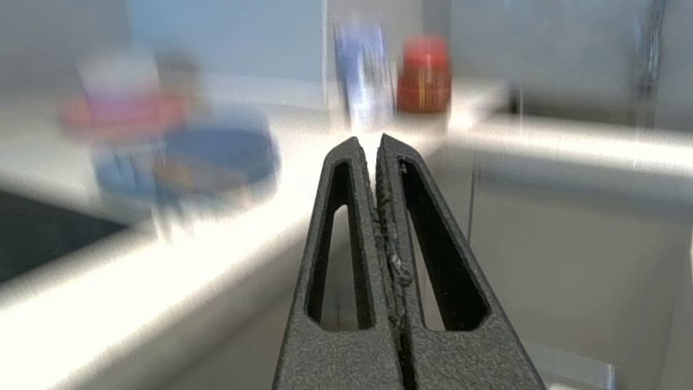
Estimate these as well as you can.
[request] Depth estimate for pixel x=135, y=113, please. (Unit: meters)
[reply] 0.812 m
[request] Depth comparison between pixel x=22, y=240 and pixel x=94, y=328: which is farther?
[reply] pixel x=22, y=240
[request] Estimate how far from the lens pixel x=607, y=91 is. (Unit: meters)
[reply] 1.196 m
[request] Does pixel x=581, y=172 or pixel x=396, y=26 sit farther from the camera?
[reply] pixel x=396, y=26
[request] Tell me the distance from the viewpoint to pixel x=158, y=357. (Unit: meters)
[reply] 0.380 m
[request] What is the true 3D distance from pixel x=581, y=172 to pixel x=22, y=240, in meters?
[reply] 0.660 m
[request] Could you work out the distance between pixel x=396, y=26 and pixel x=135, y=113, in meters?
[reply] 0.524 m
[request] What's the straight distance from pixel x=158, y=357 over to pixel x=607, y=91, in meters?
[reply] 1.100 m
